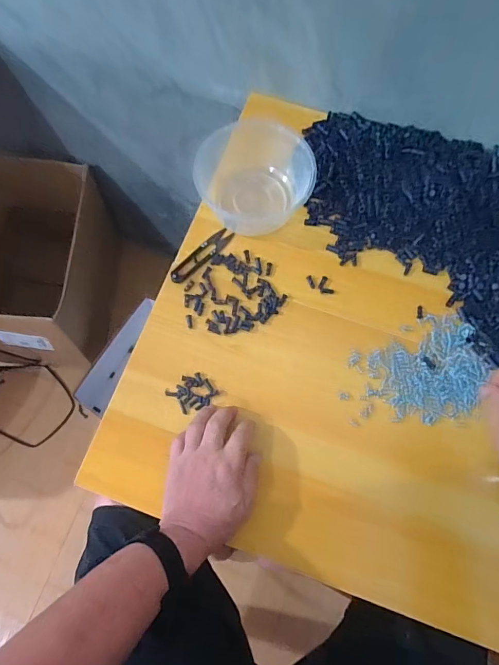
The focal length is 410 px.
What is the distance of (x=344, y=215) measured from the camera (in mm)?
570

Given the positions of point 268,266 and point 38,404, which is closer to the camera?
point 268,266

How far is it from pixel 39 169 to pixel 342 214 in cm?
75.5

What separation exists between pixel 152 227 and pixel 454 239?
0.781 meters

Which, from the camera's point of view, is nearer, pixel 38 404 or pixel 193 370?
pixel 193 370

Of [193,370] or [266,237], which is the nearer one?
[193,370]

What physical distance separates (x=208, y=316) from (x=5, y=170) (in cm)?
71.3

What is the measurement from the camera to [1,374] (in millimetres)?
994

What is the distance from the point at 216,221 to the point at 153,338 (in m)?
0.179

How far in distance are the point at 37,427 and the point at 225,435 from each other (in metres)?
0.713

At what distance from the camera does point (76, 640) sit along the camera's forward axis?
0.243m

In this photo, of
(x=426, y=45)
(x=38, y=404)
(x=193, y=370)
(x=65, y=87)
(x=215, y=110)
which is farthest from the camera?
(x=38, y=404)

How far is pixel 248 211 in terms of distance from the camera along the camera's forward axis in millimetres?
574

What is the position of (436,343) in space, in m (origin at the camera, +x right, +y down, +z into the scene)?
(0.220, 0.019, 0.506)

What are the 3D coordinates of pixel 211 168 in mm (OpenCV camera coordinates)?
(-51, -199, 550)

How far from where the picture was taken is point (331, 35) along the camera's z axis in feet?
1.843

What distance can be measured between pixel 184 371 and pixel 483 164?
474 millimetres

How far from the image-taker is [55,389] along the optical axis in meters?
0.975

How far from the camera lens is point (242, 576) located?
0.822 m

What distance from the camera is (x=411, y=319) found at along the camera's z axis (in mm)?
520

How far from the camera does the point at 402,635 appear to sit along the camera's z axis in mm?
396

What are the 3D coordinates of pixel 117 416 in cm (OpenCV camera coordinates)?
(-15.6, 10.0, 46.3)

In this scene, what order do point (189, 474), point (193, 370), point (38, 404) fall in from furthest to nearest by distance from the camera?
point (38, 404)
point (193, 370)
point (189, 474)
